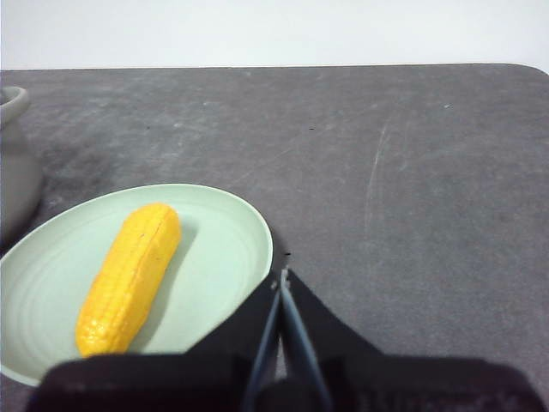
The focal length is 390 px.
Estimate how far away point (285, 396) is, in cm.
6.7
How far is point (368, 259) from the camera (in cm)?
30.4
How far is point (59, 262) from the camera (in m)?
0.31
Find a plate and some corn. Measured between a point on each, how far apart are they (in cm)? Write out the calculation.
Plate: pixel (221, 259), depth ~ 30.6 cm
Corn: pixel (115, 309), depth ~ 22.8 cm
Offset across the image ~ 5.3 cm
Depth offset = 30.6 - 22.8 = 7.8 cm
Straight-line distance = sqrt(offset across the image**2 + depth offset**2) = sqrt(5.3**2 + 7.8**2) = 9.4 cm
